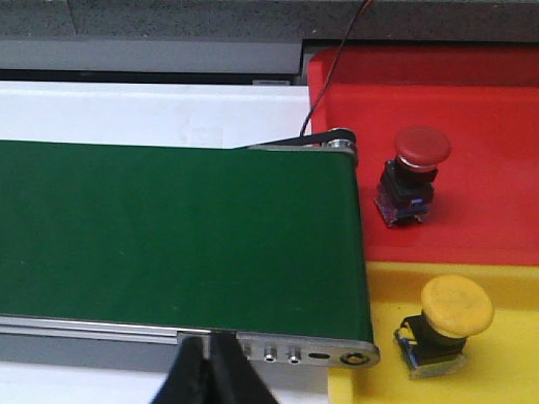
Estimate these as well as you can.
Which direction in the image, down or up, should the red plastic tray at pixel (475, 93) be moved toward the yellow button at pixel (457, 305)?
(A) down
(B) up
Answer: A
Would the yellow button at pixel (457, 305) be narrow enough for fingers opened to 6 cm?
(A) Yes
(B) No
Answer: A
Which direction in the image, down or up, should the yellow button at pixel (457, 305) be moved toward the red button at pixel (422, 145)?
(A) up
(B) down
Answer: A
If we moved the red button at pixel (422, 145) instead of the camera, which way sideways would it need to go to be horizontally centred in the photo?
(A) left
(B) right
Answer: A
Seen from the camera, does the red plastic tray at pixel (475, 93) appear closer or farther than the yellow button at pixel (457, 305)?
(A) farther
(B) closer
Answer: A
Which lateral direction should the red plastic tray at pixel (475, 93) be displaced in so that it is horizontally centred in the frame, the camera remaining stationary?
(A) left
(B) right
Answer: A
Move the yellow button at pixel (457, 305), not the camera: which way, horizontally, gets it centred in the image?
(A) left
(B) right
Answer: A
